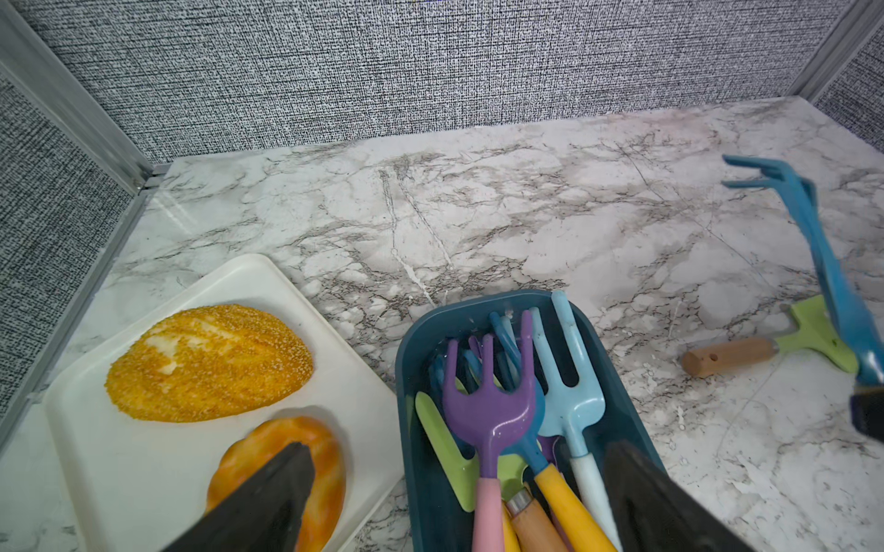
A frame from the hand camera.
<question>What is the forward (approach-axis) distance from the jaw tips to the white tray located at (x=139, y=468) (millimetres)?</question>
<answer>101</answer>
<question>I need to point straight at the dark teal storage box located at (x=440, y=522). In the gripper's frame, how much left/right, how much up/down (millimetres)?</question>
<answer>left by 9 / down by 161</answer>
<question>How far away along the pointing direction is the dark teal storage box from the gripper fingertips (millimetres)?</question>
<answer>65</answer>
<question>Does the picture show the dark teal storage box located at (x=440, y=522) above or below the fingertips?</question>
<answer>below</answer>
